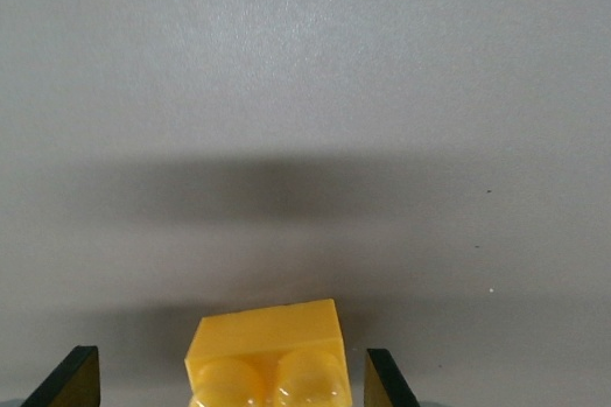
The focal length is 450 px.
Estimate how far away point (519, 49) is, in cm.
18.6
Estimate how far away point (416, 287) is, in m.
0.204
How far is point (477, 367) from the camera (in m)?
0.210
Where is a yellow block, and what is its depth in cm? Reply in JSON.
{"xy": [262, 363], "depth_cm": 17.6}
